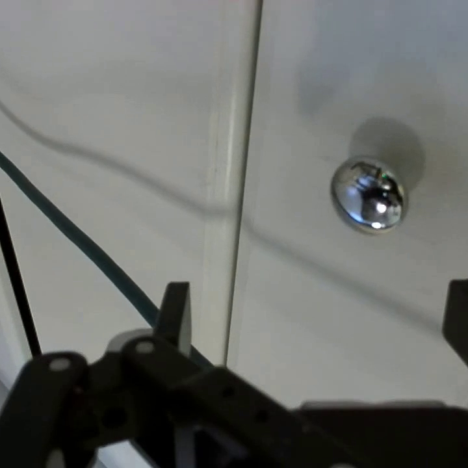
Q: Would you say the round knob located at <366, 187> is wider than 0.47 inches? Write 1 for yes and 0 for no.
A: 1
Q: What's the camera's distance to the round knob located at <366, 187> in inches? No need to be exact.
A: 7
